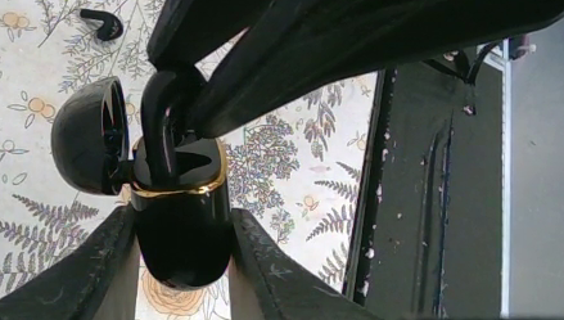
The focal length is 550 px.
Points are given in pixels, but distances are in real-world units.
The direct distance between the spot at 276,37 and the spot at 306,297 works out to 4.3cm.
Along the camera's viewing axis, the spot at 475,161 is 49.4cm out.
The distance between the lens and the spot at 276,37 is 9.6cm.
